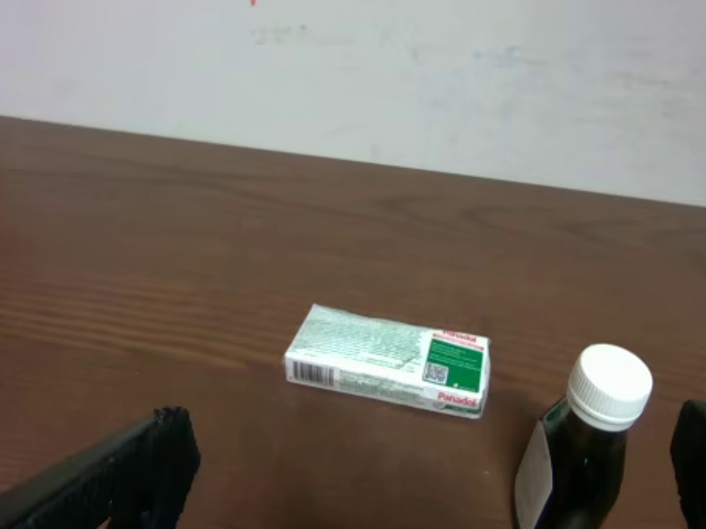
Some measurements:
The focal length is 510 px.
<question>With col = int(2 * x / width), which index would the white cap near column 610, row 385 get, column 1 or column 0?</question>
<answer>Column 1.</answer>
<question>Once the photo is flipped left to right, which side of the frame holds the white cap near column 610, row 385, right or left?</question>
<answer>Left.</answer>
